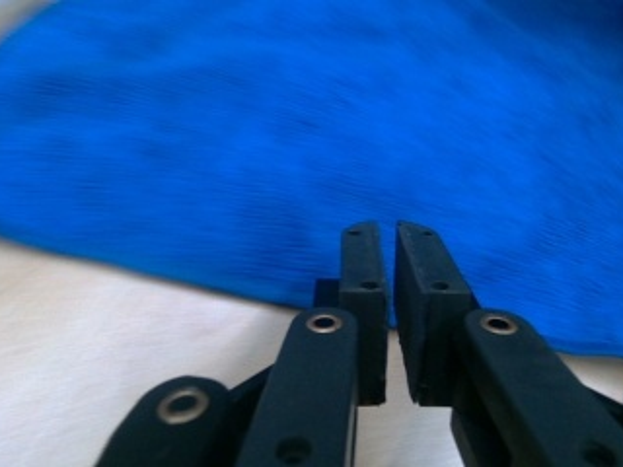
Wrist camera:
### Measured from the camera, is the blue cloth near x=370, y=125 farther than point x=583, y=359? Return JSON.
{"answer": true}

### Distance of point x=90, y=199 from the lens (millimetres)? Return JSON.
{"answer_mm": 142}

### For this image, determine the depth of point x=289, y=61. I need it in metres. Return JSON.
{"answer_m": 0.177}

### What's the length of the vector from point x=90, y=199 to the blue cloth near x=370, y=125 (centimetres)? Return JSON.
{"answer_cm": 10.4}

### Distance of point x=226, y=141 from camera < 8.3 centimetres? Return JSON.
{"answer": false}

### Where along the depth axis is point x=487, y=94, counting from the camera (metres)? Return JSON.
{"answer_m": 0.186}

